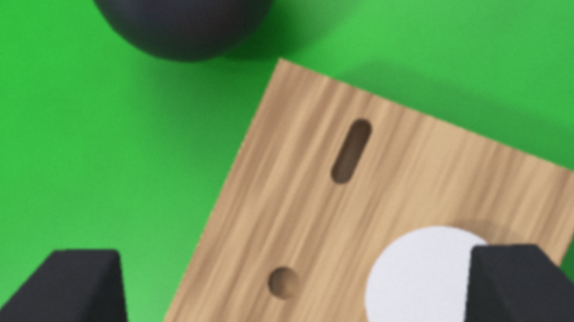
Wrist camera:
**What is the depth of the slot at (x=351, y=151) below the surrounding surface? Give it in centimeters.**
1

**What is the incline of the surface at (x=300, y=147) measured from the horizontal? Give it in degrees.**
0

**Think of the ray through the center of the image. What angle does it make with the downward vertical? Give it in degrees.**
19

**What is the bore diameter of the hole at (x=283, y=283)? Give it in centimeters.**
1

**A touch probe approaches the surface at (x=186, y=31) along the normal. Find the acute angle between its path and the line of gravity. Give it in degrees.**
67

